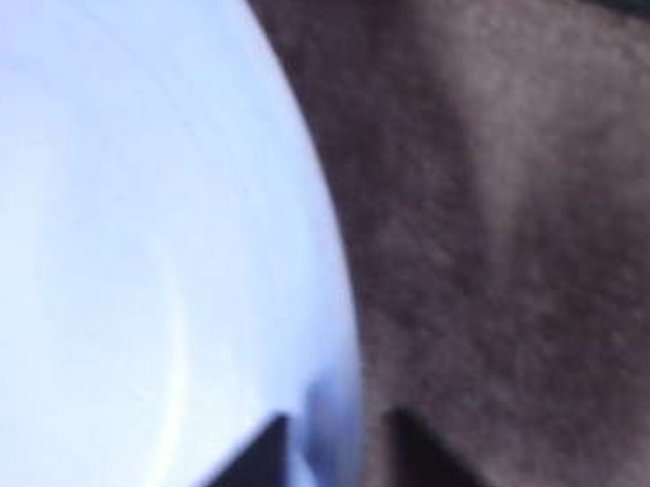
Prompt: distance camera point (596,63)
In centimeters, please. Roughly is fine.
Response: About 11 centimeters

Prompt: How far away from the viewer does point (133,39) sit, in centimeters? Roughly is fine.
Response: About 13 centimeters

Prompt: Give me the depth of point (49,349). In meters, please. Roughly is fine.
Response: About 0.14 meters

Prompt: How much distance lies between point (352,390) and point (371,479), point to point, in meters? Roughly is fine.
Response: About 0.02 meters

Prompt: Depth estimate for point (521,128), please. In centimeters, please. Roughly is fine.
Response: About 12 centimeters

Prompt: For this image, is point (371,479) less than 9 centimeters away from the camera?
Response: Nope

